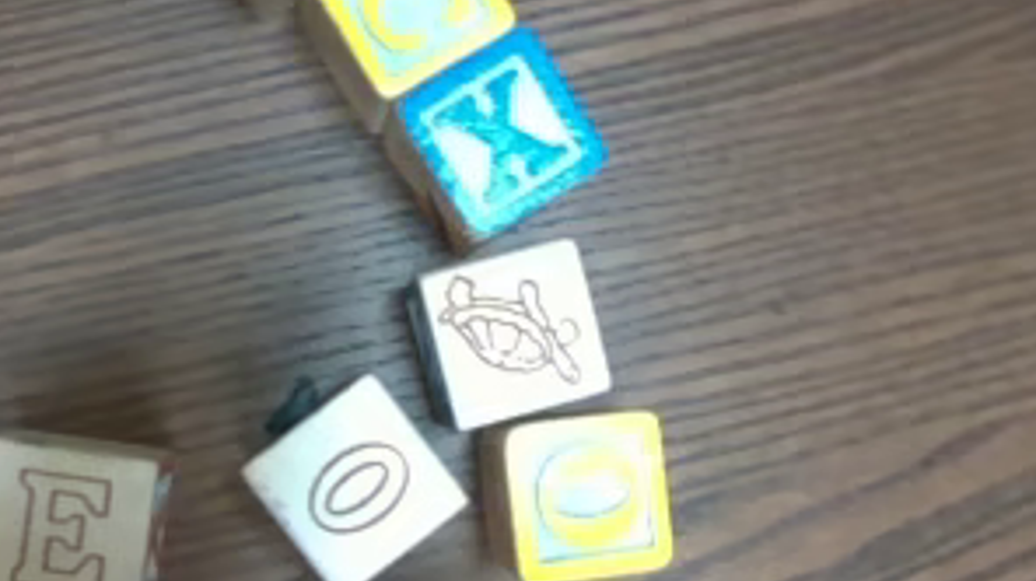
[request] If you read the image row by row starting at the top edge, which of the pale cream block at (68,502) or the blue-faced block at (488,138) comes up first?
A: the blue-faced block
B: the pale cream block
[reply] A: the blue-faced block
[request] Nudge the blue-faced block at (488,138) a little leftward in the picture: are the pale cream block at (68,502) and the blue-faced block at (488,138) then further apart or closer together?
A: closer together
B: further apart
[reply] A: closer together
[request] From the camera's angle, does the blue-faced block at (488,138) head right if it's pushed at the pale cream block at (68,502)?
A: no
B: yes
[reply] A: no
